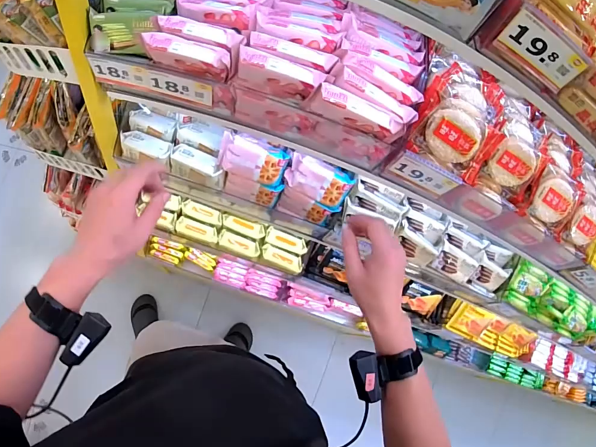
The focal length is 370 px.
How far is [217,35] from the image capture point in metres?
0.385

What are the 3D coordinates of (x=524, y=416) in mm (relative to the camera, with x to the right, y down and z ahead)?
(1506, 1082, 1744)

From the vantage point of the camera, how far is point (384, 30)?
466mm

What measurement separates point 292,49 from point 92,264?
1.102 ft

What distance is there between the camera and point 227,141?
597 millimetres

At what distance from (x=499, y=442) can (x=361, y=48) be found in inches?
93.16

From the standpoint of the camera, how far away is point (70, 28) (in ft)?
1.198

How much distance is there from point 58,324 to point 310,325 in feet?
4.665

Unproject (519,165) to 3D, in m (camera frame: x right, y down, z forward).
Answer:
(0.315, -0.089, 0.444)

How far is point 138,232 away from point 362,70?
1.069ft

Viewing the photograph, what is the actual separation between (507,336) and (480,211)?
751mm

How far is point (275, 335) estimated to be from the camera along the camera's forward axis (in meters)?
1.582

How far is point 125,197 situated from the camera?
0.371 metres

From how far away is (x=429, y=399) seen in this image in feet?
1.433

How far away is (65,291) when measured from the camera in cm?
33.6

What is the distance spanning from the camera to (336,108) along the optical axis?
0.404m

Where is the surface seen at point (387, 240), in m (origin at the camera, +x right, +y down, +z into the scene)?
(0.115, 0.019, 0.461)
